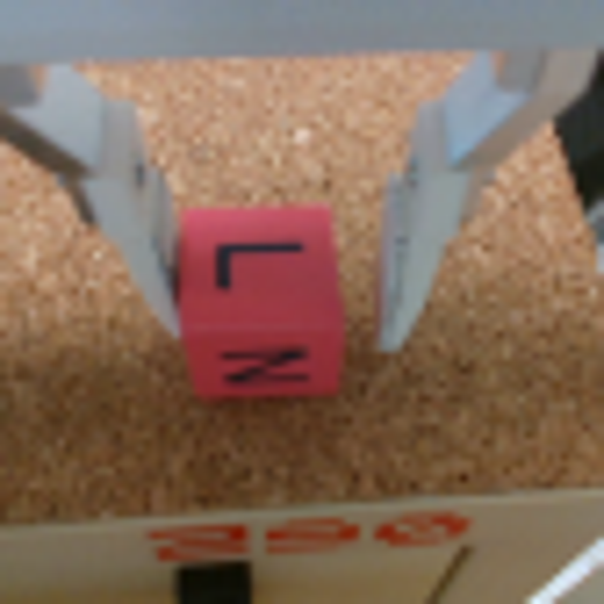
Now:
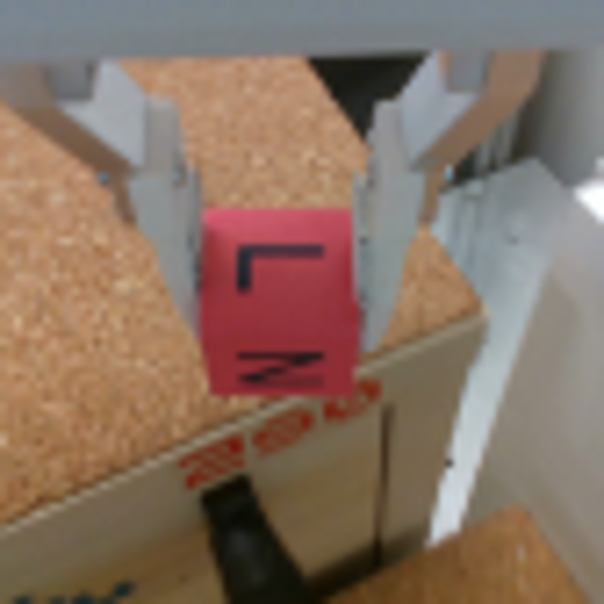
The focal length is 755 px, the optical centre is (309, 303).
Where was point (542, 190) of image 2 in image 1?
out of view
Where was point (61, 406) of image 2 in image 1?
[29, 393]
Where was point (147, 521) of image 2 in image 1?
[100, 576]
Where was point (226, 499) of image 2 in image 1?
[208, 588]
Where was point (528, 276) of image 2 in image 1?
out of view
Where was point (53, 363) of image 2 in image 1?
[46, 333]
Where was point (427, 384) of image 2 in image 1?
[537, 538]
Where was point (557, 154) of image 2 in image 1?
out of view
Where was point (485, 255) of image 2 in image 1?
out of view
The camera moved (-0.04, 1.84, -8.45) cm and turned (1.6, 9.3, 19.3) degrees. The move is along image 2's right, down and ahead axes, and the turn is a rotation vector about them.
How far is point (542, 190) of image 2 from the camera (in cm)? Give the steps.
Match in image 1: out of view, so can't triangulate
Depth by eye ≈ 81.5 cm
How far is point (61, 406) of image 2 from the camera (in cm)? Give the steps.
Match in image 1: (29, 393)
Lens distortion: small
Corrected for the turn = (29, 393) rotated by (-1.6, -9.3, -19.3) degrees = (-66, 538)
Shift in y = 538 − 406 = 132 px
Pixels from centre = 538 − 303 = 235 px
Depth = (focal length × move down − pixels from centre × move ahead) ÷ shift = (755 × 1.84 − 235 × (-8.45)) ÷ 132 = (1389.2 − (-1985.75)) ÷ 132 = 3374.95 ÷ 132 = 25.6 cm
